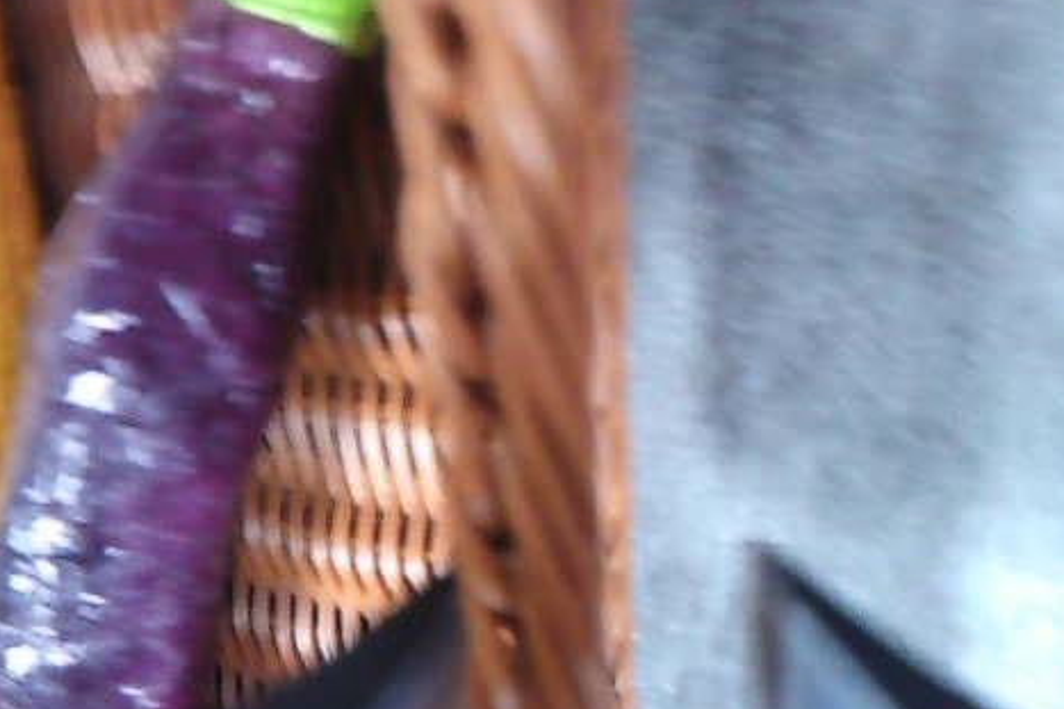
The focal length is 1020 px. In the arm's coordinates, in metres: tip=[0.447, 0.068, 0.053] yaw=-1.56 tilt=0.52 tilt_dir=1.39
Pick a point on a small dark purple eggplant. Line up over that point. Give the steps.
Small dark purple eggplant: at (149, 375)
Where the gripper would land: (756, 512)
Error right in the picture ≈ -0.059 m
Error up in the picture ≈ 0.026 m
Picture right, in the arm's axes = (cos(yaw), sin(yaw)) = (cos(-1.56), sin(-1.56)) = (0.011, -1.000)
Picture up, in the arm's axes = (-sin(yaw), cos(yaw)) = (1.000, 0.011)
Move = error right · picture right + error up · picture up = -0.059 · (0.011, -1.000) + 0.026 · (1.000, 0.011) = (0.025, 0.059) m
Target = tip + move = (0.447, 0.068) + (0.025, 0.059) = (0.472, 0.127) m
Distance to move = √(0.025² + 0.059²) = 0.064 m
Lined up before the move (within 0.02 m)? 0.064 ≥ 0.02, so no
